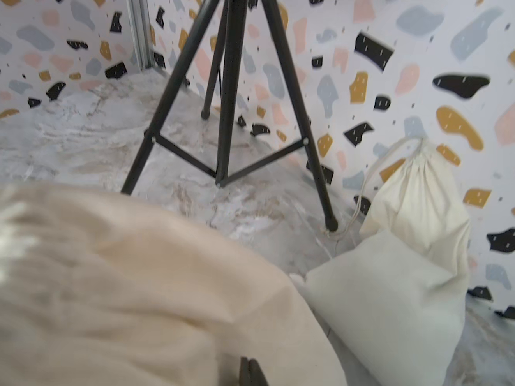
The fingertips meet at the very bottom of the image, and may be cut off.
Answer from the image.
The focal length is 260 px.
Input: If I want the jaws centered on the tripod vertically in the wrist view, how far up or down do I go? Roughly is fine.
Output: 132 millimetres up
Input: The bag at x=387, y=293, left or right of the fingertips, and how much? Roughly is fine.
Output: 158 millimetres right
Input: Would the hand remain short of the tripod following a 100 millimetres forward move along its axis?
Output: yes
Input: Would the bag at x=387, y=293 remain out ahead of the end effector after it moves 100 millimetres forward?
Output: yes
